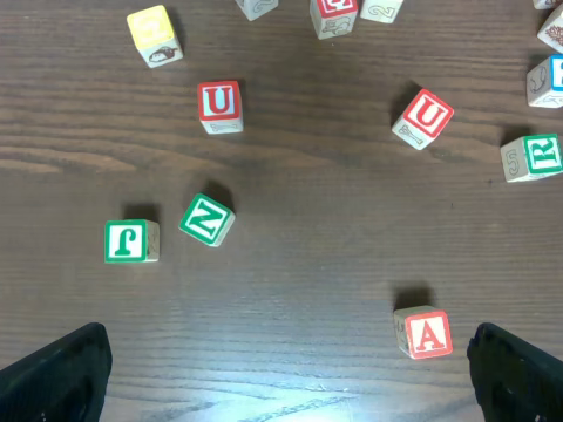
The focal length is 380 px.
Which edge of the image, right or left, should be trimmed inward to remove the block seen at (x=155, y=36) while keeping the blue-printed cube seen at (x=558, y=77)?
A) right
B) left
B
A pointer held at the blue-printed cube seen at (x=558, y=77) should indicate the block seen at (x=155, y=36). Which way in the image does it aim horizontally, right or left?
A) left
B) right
A
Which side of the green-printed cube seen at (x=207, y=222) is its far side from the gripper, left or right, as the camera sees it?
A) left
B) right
A
